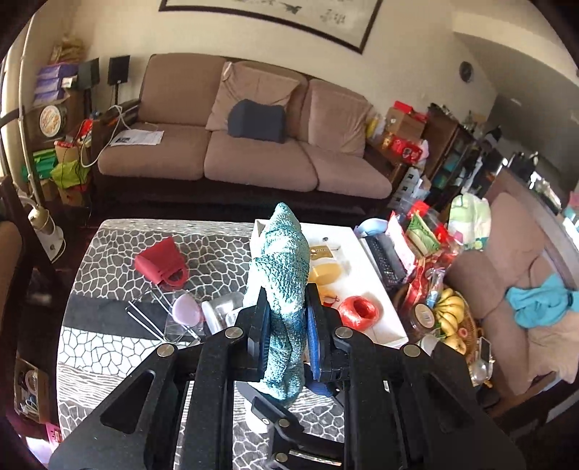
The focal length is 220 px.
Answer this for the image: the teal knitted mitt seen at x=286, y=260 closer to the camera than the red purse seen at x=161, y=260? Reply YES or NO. YES
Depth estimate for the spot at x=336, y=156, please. 58.8 inches
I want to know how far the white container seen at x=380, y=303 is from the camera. 21.1 inches
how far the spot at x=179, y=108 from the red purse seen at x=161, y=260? 47.6 inches
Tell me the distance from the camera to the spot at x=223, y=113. 48.3 inches
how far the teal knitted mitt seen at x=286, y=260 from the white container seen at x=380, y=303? 20.3 inches
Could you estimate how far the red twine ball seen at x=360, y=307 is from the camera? 20.2 inches
